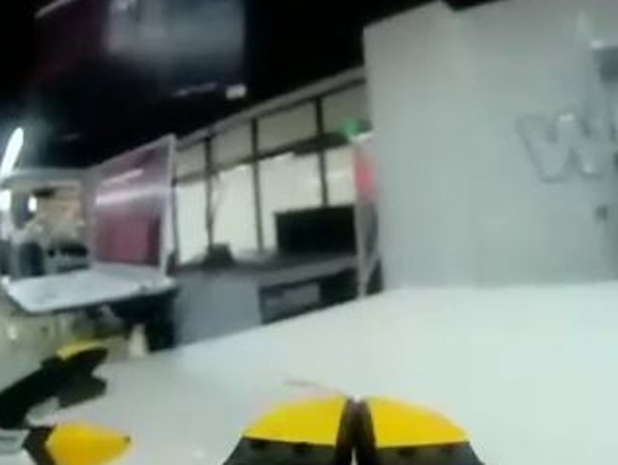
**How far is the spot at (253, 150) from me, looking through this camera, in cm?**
around 472.3 cm

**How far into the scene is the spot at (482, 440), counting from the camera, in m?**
around 0.315 m

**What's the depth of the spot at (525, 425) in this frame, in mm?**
around 324 mm

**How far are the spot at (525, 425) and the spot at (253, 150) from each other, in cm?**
around 462.4 cm

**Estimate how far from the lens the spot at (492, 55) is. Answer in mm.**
around 2604 mm

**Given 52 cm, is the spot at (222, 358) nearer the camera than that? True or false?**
false

